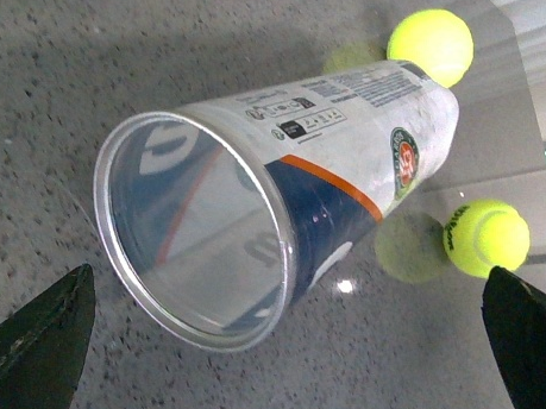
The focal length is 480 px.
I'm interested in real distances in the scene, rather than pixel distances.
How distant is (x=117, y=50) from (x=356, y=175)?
103mm

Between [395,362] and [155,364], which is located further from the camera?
[395,362]

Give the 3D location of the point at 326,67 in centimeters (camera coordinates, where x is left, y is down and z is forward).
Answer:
(-3.6, -9.4, 32.3)

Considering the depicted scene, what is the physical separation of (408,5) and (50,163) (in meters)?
0.45

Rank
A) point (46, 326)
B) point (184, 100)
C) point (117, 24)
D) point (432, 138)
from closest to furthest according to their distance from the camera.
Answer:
point (46, 326)
point (117, 24)
point (184, 100)
point (432, 138)

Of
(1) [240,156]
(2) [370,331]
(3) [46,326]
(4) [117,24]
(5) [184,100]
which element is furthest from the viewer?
(2) [370,331]

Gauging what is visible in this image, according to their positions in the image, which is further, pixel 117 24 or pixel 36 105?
pixel 117 24

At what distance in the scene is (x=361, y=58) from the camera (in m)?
0.37

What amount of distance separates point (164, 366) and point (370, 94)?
0.14 meters

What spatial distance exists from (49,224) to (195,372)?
0.261 feet

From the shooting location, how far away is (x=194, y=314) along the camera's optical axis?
0.18m

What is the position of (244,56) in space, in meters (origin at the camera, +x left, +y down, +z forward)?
(0.015, -0.078, 0.247)

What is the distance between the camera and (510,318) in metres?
0.10

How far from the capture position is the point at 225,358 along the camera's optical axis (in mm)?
195

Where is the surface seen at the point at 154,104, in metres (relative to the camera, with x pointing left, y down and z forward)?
(0.049, -0.041, 0.190)

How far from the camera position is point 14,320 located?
7.8 cm

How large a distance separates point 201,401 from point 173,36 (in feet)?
0.50

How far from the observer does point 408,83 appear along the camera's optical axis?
0.774 ft

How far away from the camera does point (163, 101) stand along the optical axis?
0.19 m

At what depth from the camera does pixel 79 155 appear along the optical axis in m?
0.16

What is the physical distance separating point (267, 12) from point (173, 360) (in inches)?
7.86

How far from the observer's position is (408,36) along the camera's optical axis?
0.38 meters

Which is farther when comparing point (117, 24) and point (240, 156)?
point (117, 24)
